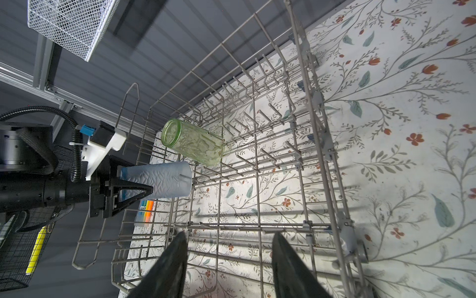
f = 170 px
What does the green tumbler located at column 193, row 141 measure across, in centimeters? approx. 7.1 centimeters
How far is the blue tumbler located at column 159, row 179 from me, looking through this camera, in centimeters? approx. 36.2 centimeters
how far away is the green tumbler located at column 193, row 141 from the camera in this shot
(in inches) approx. 14.2 inches
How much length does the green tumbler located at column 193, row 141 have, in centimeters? approx. 15.7 centimeters
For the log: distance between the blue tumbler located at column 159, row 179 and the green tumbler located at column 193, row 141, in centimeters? approx. 10.6 centimeters
